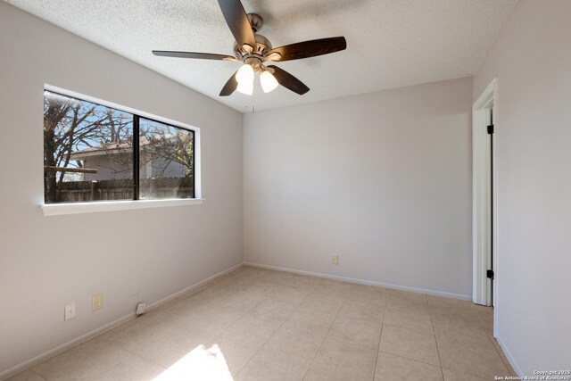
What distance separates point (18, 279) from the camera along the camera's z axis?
63.5 inches

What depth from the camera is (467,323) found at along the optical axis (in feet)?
7.19

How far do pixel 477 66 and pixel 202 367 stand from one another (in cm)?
368

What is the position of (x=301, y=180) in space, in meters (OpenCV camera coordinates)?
(0.23, -0.15, 3.52)

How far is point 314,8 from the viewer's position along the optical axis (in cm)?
163

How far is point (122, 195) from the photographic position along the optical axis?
2.35 m

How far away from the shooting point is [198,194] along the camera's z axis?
3.12m

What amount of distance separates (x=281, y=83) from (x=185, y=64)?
1084 millimetres

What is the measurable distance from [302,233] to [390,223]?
4.02 feet

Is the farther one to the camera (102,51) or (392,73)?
(392,73)

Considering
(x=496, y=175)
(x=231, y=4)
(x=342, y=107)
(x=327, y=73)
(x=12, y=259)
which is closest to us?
(x=231, y=4)

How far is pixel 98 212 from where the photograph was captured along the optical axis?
80.3 inches

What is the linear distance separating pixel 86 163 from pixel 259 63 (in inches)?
68.8

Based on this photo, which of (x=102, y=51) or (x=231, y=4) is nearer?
(x=231, y=4)

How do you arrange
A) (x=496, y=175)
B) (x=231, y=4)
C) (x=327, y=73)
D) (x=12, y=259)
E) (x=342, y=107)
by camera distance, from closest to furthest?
(x=231, y=4), (x=12, y=259), (x=496, y=175), (x=327, y=73), (x=342, y=107)

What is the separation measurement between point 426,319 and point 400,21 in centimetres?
261

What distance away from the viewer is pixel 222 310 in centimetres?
245

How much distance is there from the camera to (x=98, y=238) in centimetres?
204

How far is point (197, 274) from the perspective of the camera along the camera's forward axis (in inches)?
120

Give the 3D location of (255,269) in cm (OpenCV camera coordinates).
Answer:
(-47, 125, 371)

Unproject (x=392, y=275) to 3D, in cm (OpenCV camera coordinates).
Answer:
(136, 108, 299)

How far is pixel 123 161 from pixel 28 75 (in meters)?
0.90

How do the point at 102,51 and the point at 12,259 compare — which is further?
the point at 102,51
